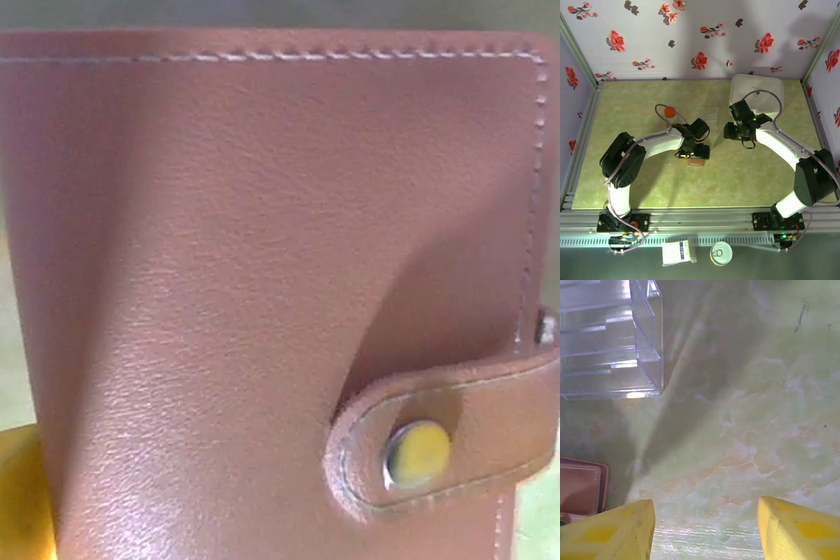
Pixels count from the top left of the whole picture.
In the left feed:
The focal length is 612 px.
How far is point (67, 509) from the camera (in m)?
0.073
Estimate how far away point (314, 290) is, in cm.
7.3
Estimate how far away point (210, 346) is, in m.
0.071
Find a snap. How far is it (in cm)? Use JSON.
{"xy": [416, 452], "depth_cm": 8.1}
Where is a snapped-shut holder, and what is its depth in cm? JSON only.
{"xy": [261, 290], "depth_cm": 7.1}
